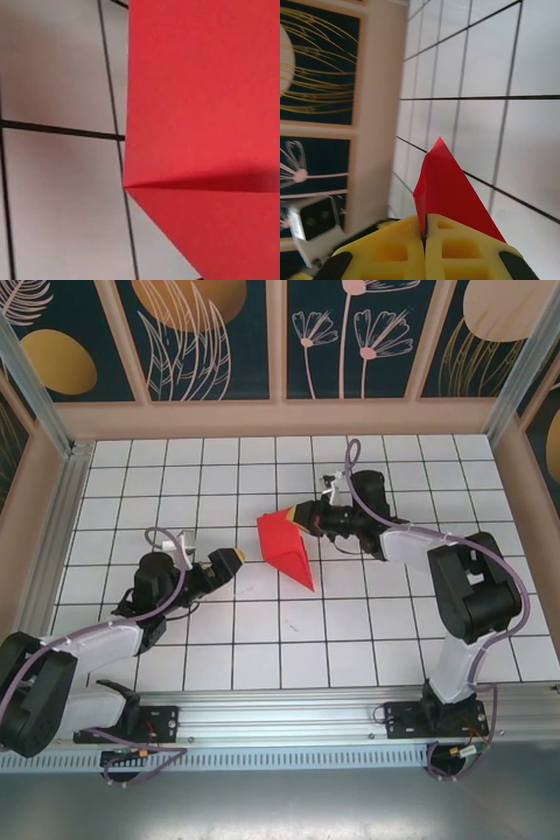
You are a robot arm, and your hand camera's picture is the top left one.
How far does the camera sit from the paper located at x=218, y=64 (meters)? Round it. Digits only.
0.19
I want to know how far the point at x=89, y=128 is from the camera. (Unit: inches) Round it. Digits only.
12
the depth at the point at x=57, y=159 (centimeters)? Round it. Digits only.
28
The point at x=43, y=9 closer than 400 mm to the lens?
Yes
